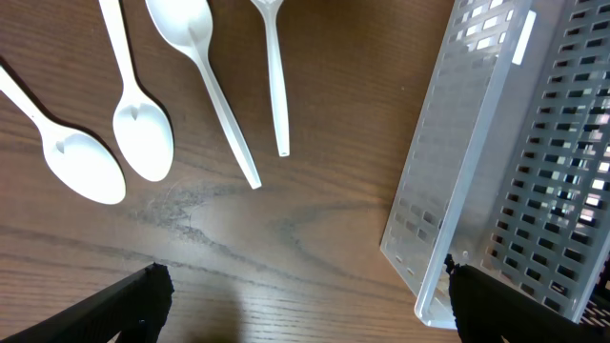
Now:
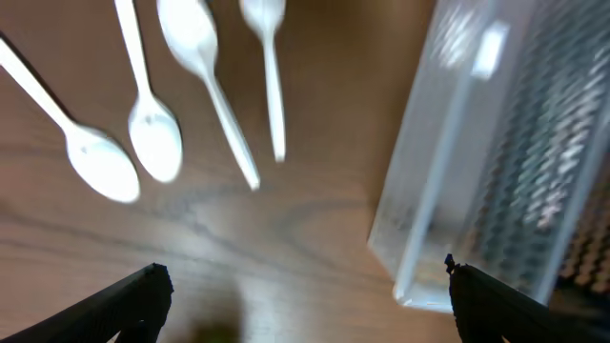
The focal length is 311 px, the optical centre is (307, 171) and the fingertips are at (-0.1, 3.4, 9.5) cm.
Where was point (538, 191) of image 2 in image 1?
[575, 191]
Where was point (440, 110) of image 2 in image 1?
[470, 101]
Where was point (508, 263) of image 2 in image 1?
[538, 271]
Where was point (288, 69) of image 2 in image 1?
[291, 58]
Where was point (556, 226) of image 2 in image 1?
[595, 233]
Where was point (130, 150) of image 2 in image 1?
[114, 147]
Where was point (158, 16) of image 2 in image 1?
out of view
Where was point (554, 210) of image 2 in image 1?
[594, 214]
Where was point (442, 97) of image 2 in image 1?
[472, 86]
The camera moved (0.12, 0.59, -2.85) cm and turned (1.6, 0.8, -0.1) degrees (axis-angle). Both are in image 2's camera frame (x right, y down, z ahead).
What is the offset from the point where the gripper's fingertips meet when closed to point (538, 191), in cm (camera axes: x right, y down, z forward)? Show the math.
Same point in image 1: (575, 191)
Lens distortion: small
Corrected for the turn = (575, 191) rotated by (-1.6, -0.8, 0.1) degrees = (568, 200)
Disparity in x = 568 − 538 = 30 px
Pixels from centre = 568 − 307 = 261 px
Depth = (focal length × move right − pixels from centre × move ahead) ÷ disparity = (311 × 0.12 − 261 × (-2.85)) ÷ 30 = (37.32 − (-743.85)) ÷ 30 = 781.17 ÷ 30 = 26.0 cm
Right of the camera ≈ 19.7 cm
Down from the camera ≈ 1.6 cm
From the fingertips = (right, down, depth) − fingertips = (19.7, 1.6, 26.0) − (-0.1, 3.4, 9.5) = (19.8, -1.8, 16.5) cm
Would closing now pinch that exact spot? no
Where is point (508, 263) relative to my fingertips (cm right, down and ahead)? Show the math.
Same point in image 1: (538, 271)
Lens distortion: small
Corrected for the turn = (538, 271) rotated by (-1.6, -0.8, 0.1) degrees = (533, 280)
Disparity in x = 533 − 508 = 25 px
Pixels from centre = 533 − 307 = 226 px
Depth = (focal length × move right − pixels from centre × move ahead) ÷ disparity = (311 × 0.12 − 226 × (-2.85)) ÷ 25 = (37.32 − (-644.1)) ÷ 25 = 681.42 ÷ 25 = 27.3 cm
Right of the camera ≈ 18.0 cm
Down from the camera ≈ 8.1 cm
From the fingertips = (right, down, depth) − fingertips = (18.0, 8.1, 27.3) − (-0.1, 3.4, 9.5) = (18.1, 4.7, 17.8) cm
Would closing now pinch that exact spot? no
